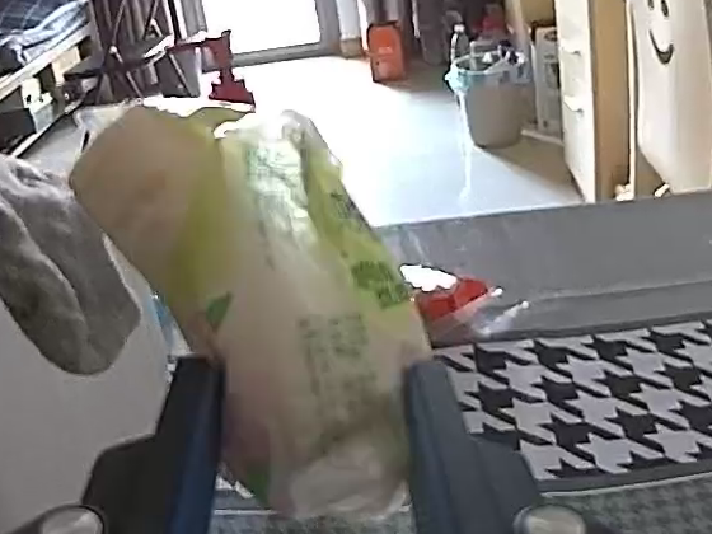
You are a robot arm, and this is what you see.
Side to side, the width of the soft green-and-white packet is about 0.04 meters.
